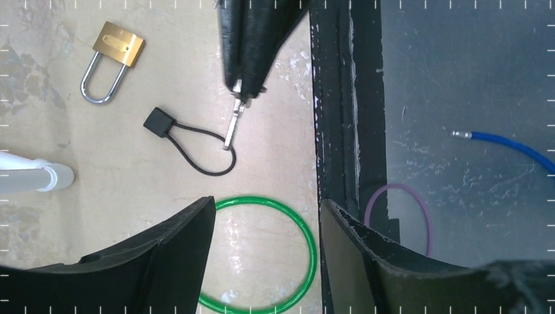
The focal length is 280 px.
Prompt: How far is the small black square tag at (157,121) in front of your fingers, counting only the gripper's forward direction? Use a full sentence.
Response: The gripper's remaining advance to be level with the small black square tag at (157,121) is 22.3 centimeters.

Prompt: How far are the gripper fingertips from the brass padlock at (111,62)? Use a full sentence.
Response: The Euclidean distance from the gripper fingertips to the brass padlock at (111,62) is 38.9 centimeters.

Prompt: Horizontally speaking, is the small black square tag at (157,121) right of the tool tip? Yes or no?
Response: no

